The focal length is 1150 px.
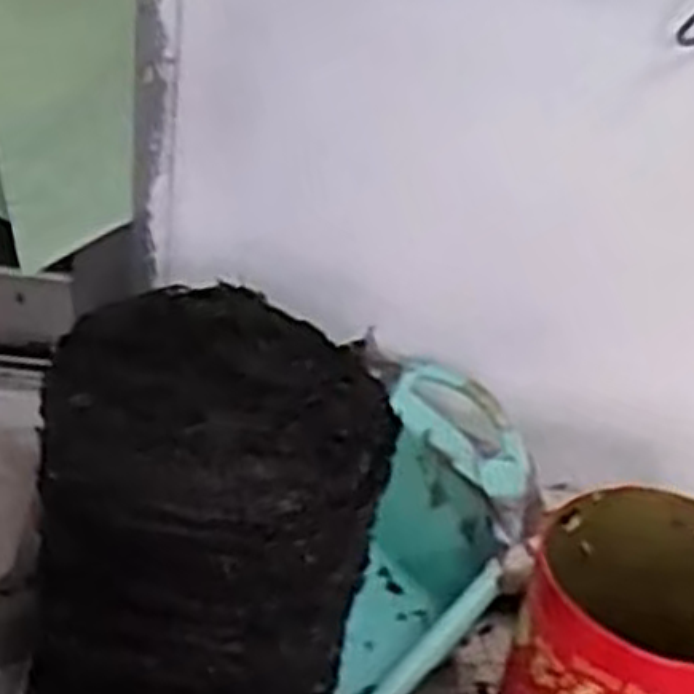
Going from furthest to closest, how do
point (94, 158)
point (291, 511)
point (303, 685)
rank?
1. point (94, 158)
2. point (303, 685)
3. point (291, 511)

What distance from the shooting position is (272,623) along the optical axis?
66.5cm

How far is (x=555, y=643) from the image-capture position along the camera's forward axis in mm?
729

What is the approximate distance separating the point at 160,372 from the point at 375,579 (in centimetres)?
32.3

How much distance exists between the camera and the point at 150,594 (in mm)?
650

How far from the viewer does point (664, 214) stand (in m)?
0.892

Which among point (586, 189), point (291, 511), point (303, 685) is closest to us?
point (291, 511)

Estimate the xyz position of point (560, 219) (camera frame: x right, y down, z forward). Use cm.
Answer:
(16.8, -10.1, 90.5)

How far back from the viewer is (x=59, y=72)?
2.378ft

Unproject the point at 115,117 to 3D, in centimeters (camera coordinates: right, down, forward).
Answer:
(-16.0, -15.9, 78.7)

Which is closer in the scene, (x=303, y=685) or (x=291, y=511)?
(x=291, y=511)

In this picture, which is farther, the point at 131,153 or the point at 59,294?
the point at 59,294

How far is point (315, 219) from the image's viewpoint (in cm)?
88.0

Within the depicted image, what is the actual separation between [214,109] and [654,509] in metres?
0.414

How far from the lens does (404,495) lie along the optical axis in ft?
2.951

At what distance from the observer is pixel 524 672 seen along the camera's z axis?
75.4 centimetres

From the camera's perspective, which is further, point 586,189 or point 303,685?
point 586,189

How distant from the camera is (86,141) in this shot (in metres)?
0.788

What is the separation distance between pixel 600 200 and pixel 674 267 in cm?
8.6

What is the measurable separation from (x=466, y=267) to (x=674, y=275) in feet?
0.540

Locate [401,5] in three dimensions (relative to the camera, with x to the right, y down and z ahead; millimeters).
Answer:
(37, -233, 778)

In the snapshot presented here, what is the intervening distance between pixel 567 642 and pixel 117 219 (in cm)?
43.3

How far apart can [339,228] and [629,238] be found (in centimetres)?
22.9
